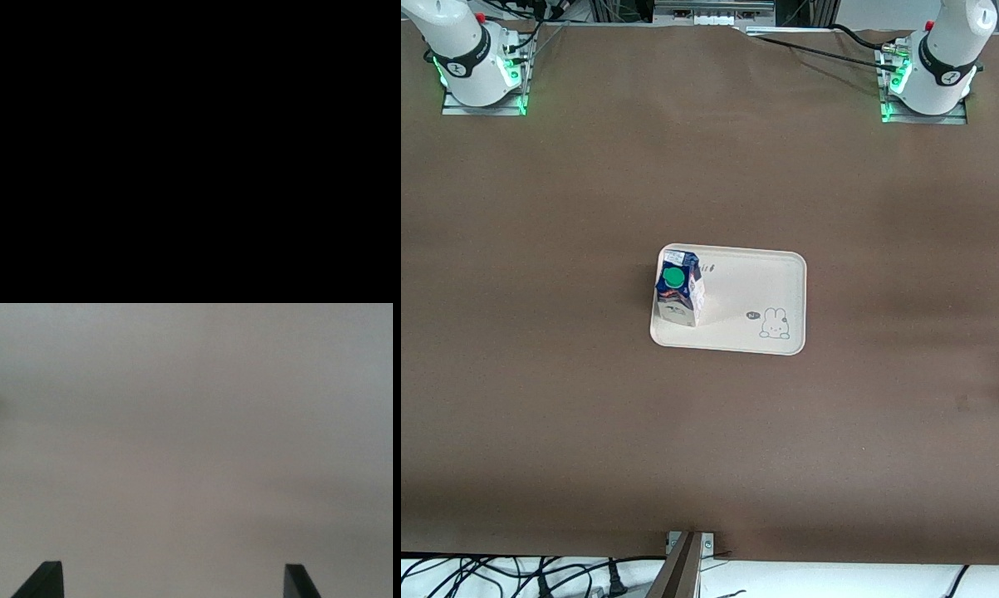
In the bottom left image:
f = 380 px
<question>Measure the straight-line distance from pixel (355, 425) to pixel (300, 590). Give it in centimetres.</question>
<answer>The segment joining pixel (355, 425) and pixel (300, 590) has a length of 47.7 cm.</answer>
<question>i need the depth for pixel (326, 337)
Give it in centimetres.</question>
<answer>Pixel (326, 337) is at a depth of 52.6 cm.</answer>
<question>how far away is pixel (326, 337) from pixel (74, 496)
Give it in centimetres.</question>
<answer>Pixel (74, 496) and pixel (326, 337) sit about 44.9 cm from each other.</answer>
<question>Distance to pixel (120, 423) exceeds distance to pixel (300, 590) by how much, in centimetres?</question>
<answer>How much farther pixel (120, 423) is than pixel (300, 590) from the camera: 44.0 cm.</answer>
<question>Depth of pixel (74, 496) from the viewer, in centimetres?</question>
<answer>The camera sees pixel (74, 496) at a depth of 59.3 cm.</answer>
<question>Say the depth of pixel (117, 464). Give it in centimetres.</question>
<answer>From the lens, pixel (117, 464) is about 57.9 cm away.</answer>
